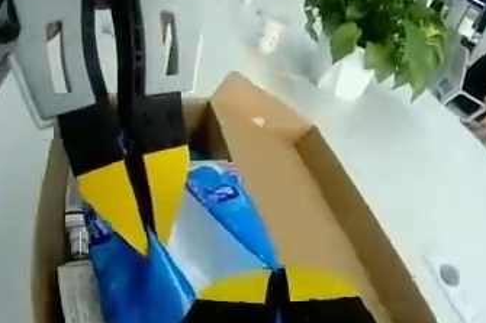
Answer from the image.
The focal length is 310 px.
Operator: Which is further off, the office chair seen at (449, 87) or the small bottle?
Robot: office chair
